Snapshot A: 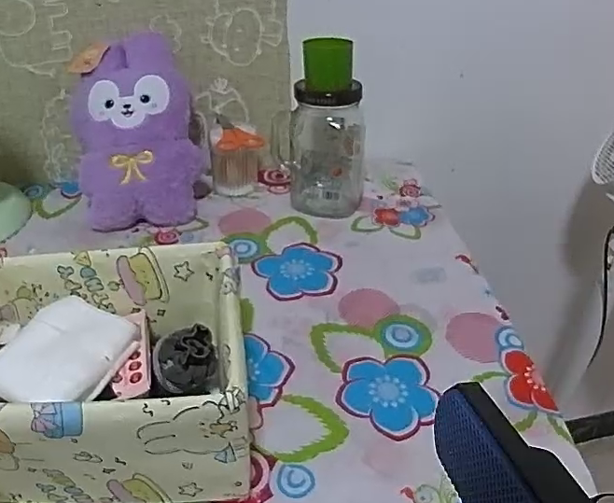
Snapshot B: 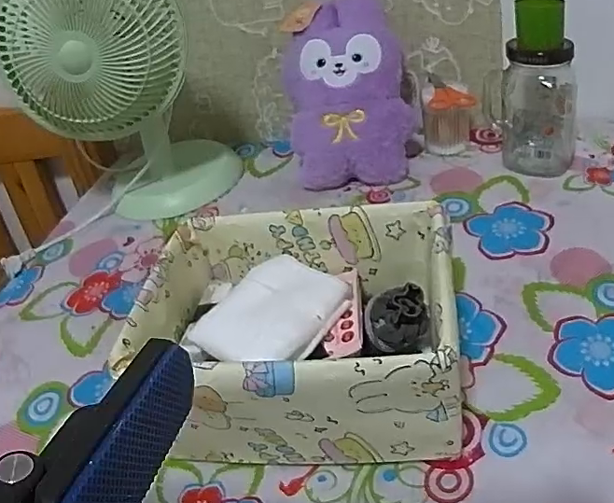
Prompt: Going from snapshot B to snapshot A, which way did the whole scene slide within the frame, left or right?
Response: left

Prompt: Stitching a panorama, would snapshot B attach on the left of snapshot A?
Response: yes

